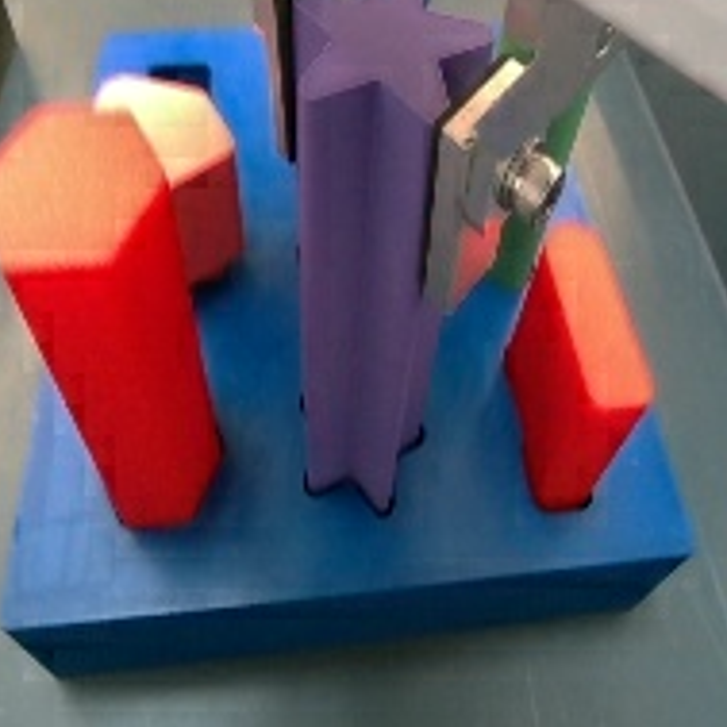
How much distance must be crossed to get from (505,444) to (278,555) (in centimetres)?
8.6

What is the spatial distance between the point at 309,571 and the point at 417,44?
0.419 feet

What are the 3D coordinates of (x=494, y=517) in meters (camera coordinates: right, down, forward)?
(0.045, 0.039, 0.209)

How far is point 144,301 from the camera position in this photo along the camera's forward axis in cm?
13.4

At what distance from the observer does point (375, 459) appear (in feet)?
0.627

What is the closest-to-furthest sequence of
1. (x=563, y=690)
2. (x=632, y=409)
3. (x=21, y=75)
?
1. (x=632, y=409)
2. (x=563, y=690)
3. (x=21, y=75)

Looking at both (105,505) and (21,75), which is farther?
(21,75)

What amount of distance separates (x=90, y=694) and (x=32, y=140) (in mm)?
161

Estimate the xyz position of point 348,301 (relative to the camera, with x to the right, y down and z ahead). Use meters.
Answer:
(-0.004, -0.012, 0.155)

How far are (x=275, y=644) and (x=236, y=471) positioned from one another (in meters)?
0.051

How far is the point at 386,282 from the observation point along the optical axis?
145 millimetres

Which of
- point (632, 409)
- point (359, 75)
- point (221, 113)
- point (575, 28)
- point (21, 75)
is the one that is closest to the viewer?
point (575, 28)

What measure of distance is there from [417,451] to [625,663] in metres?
0.107

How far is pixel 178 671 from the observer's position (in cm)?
22.8

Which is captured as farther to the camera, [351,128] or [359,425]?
[359,425]

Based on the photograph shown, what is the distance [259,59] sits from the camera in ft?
0.991

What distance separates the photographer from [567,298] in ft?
0.605

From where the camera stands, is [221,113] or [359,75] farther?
[221,113]

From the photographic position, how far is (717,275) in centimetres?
32.7

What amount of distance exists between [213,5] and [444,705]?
1.167ft

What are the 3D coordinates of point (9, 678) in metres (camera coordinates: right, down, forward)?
(-0.130, 0.087, 0.223)

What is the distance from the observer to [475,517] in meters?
0.208

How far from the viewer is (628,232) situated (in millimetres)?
336
